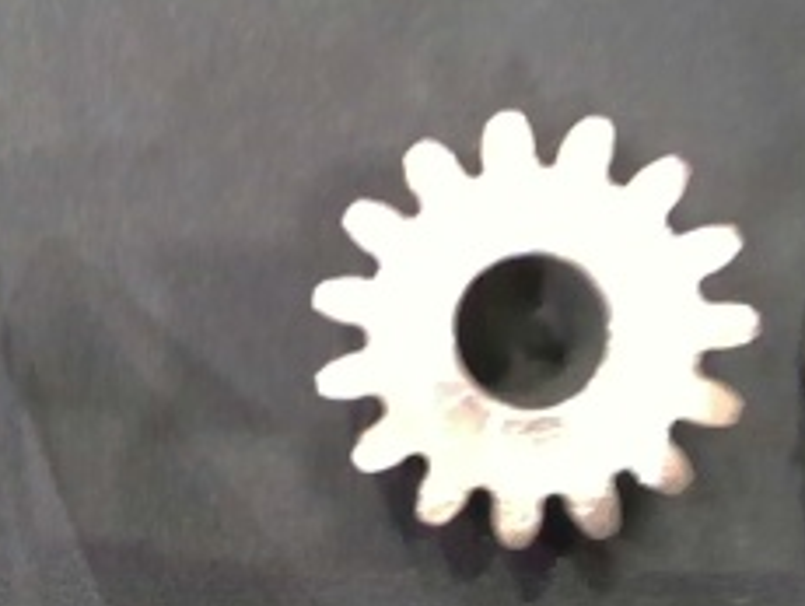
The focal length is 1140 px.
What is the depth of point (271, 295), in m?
0.138
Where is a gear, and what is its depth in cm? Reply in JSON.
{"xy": [512, 222], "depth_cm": 11.1}
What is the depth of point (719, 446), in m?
0.135
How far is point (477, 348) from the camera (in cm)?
13.5
